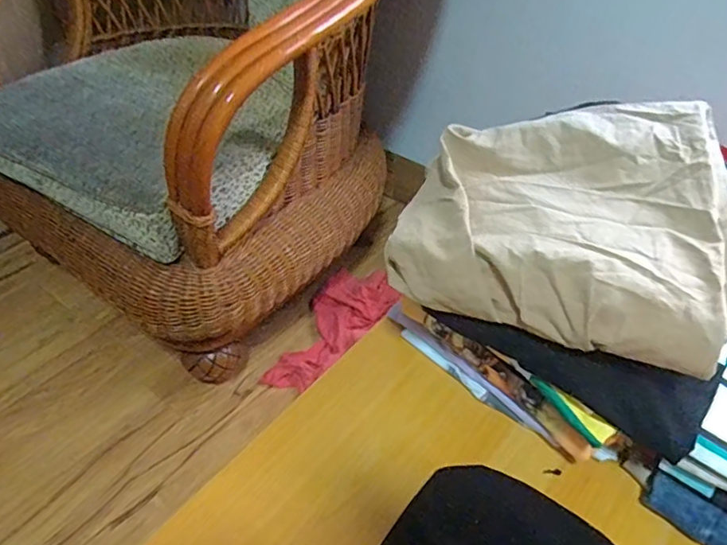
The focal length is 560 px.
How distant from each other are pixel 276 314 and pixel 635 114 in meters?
0.924

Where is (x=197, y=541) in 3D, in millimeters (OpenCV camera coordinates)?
(-124, 202, 410)

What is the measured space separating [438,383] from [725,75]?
790mm

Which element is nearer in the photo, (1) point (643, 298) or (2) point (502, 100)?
(1) point (643, 298)

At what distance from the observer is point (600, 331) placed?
0.345 meters

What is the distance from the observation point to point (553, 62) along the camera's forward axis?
1.073 meters

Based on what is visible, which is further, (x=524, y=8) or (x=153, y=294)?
(x=524, y=8)

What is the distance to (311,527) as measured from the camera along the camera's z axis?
417mm

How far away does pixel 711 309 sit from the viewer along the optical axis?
32.9 centimetres

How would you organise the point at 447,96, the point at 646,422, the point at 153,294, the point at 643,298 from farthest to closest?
the point at 447,96 → the point at 153,294 → the point at 646,422 → the point at 643,298

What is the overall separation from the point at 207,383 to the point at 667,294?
0.921 metres

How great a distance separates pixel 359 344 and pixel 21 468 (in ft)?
2.563

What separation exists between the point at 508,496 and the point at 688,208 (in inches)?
9.27

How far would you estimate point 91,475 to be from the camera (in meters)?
0.962

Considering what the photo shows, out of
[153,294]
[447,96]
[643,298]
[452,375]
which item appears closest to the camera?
[643,298]

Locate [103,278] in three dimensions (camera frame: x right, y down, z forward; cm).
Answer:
(-42.2, 1.0, 90.5)

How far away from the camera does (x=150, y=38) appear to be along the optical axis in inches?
50.25

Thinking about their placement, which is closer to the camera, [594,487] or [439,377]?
[594,487]

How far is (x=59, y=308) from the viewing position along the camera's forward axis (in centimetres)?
125.1

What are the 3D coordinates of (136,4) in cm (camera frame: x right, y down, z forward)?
(-50.3, -59.4, 125.9)

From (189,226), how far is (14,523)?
1.905 ft

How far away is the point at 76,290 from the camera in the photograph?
1283 millimetres

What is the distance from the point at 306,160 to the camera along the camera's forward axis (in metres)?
1.007
